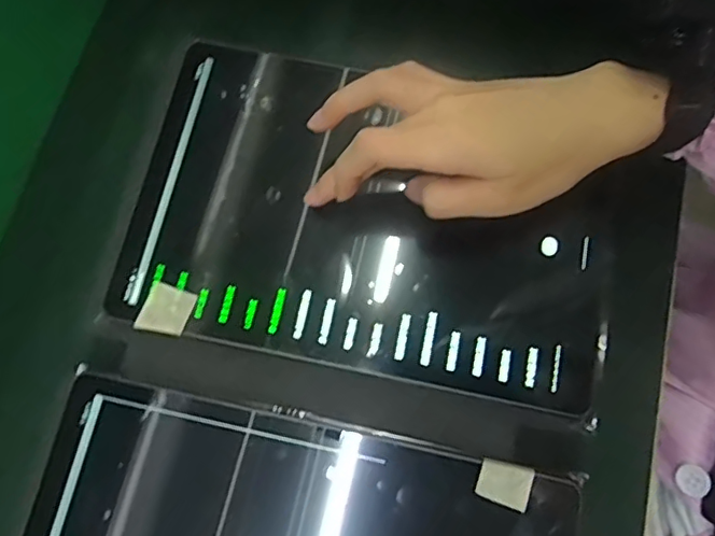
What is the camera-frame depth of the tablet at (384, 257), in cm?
32.8
